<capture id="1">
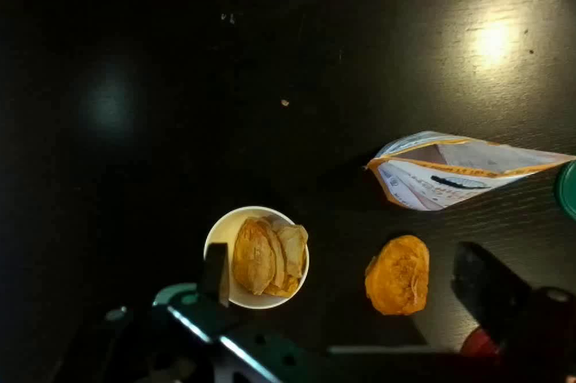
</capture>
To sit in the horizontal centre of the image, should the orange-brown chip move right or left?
left
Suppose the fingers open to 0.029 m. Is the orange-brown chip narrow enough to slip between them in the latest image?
no
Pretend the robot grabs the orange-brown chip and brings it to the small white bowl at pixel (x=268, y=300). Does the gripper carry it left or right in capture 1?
left
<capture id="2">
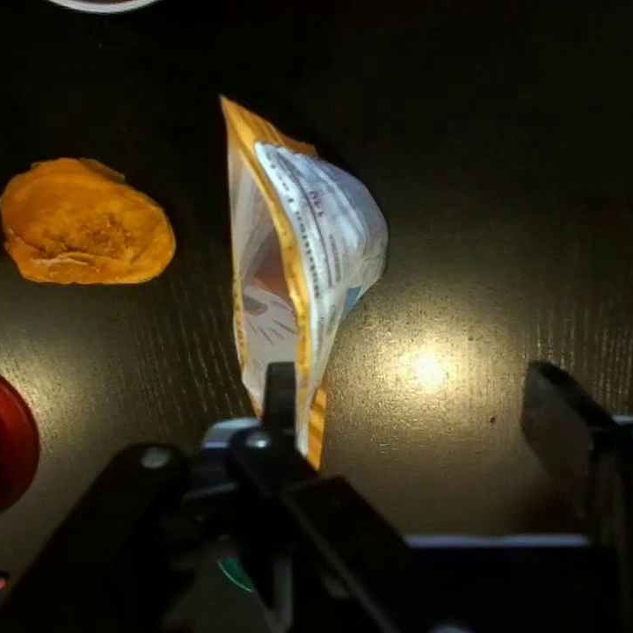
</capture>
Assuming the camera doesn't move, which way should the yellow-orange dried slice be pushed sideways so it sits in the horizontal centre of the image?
right
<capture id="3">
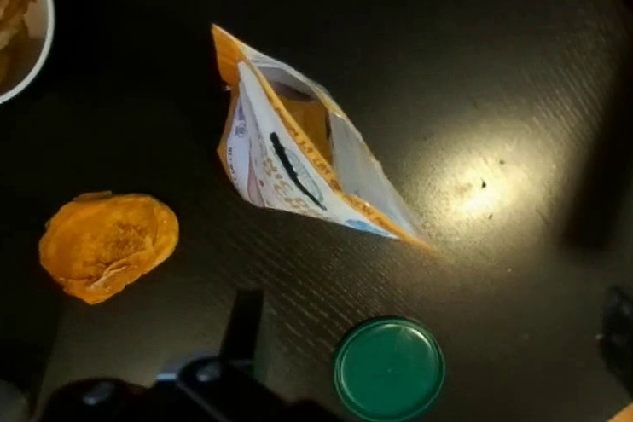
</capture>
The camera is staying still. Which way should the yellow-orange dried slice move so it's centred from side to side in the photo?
right
